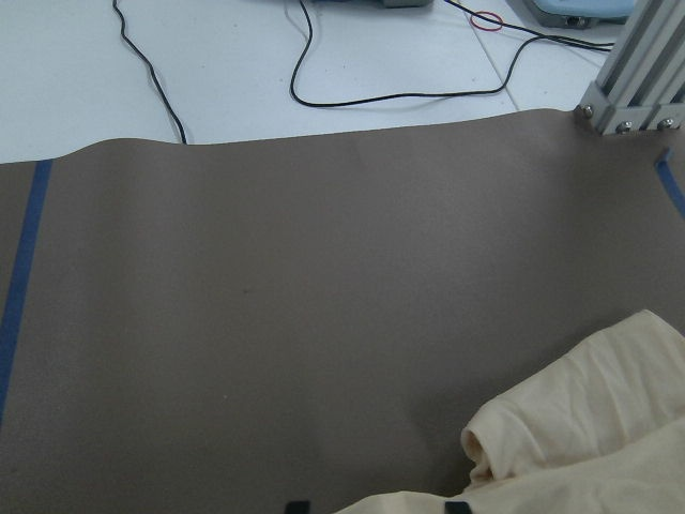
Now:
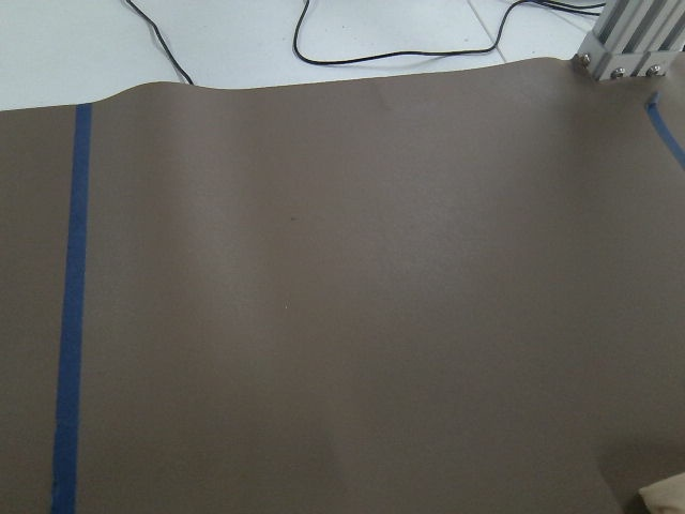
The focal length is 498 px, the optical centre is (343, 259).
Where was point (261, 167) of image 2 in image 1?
[219, 232]
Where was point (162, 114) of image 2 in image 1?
[122, 171]
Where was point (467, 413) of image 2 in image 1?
out of view
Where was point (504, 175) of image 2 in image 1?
[487, 243]
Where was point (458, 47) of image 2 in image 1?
[464, 88]
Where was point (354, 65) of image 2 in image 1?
[351, 108]
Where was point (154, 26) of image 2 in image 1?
[151, 67]
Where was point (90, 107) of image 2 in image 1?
[50, 164]
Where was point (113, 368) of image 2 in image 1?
[27, 465]
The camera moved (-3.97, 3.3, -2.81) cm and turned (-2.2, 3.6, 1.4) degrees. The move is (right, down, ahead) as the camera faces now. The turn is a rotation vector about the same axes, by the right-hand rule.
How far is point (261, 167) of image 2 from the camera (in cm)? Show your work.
In image 1: (219, 232)
Lens distortion: small
With the camera's turn undone = (219, 232) rotated by (2.2, -3.6, -1.4) degrees = (184, 216)
Parallax in x = 184 - 261 = -77 px
Pixels from centre = 184 - 343 = -159 px
Depth = (focal length * move right - pixels from centre * move ahead) / parallax = (498 * (-3.97) - (-159) * (-2.81)) / (-77) = (-1977.06 - 446.79) / (-77) = -2423.85 / (-77) = 31.5 cm
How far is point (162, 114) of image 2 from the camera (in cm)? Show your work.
In image 1: (122, 171)
Lens distortion: small
With the camera's turn undone = (122, 171) rotated by (2.2, -3.6, -1.4) degrees = (79, 154)
Parallax in x = 79 - 162 = -83 px
Pixels from centre = 79 - 343 = -264 px
Depth = (focal length * move right - pixels from centre * move ahead) / parallax = (498 * (-3.97) - (-264) * (-2.81)) / (-83) = (-1977.06 - 741.84) / (-83) = -2718.9 / (-83) = 32.8 cm
